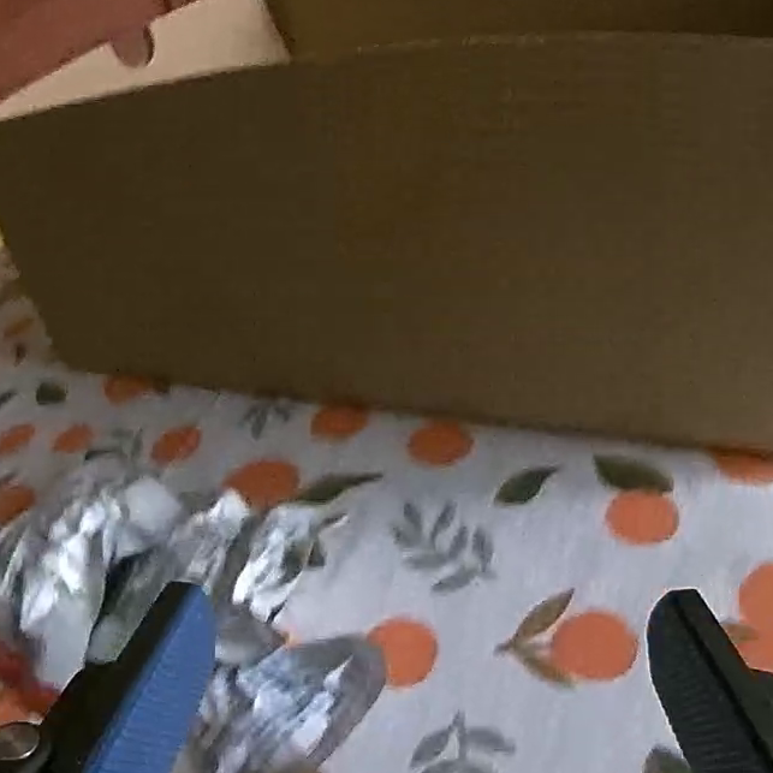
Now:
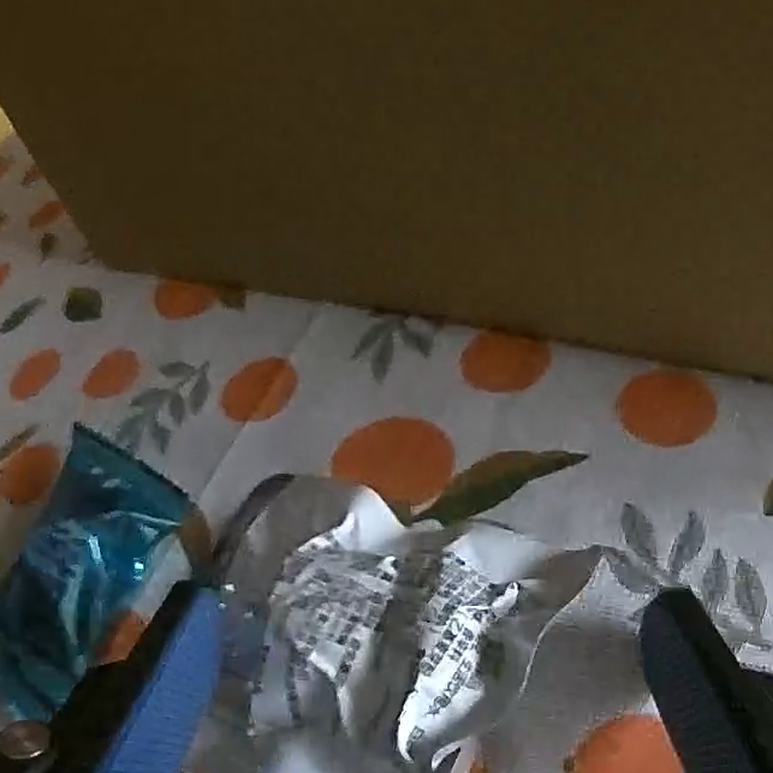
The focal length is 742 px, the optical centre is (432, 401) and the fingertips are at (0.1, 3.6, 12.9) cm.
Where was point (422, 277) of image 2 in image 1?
[290, 369]
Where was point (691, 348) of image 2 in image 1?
[463, 405]
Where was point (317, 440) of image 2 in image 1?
[214, 474]
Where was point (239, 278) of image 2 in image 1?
[166, 373]
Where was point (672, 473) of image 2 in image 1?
[439, 480]
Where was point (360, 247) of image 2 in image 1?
[245, 348]
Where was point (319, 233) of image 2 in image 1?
[218, 340]
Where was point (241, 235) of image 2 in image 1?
[169, 345]
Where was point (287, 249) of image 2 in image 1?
[200, 353]
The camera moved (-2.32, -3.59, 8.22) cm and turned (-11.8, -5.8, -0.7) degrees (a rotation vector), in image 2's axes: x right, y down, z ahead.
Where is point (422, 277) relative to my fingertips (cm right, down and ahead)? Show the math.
In image 1: (290, 369)
Lens distortion: small
With the camera's turn undone = (290, 369) rotated by (11.8, 5.8, 0.7) degrees = (365, 212)
Disparity in y = 212 − 277 = -65 px
Pixels from centre = 212 − 401 = -189 px
Depth = (focal length × move down − pixels from centre × move ahead) ÷ disparity = (742 × (-3.59) − (-189) × 8.22) ÷ (-65) = (-2663.78 − (-1553.58)) ÷ (-65) = -1110.2 ÷ (-65) = 17.1 cm
Right of the camera = (x − centre x) × depth ÷ focal length = (422 − 432) × 17.1 ÷ 742 = -0.2 cm
Down from the camera = (y − centre y) × depth ÷ focal length = (277 − 401) × 17.1 ÷ 742 = -2.9 cm
Offset = (right, down, depth) − fingertips = (-0.2, -2.9, 17.1) − (0.1, 3.6, 12.9) = (-0.3, -6.5, 4.2) cm
Between the fingers? no
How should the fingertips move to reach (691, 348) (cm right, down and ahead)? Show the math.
In image 1: (463, 405)
Lens distortion: too large to triangulate
Depth by eye ≈ 14.9 cm
Right of the camera ≈ 5.5 cm
Down from the camera ≈ -1.1 cm
Offset = (right, down, depth) − fingertips = (5.5, -1.1, 14.9) − (0.1, 3.6, 12.9) = (5.4, -4.7, 2.0) cm
Between the fingers? no
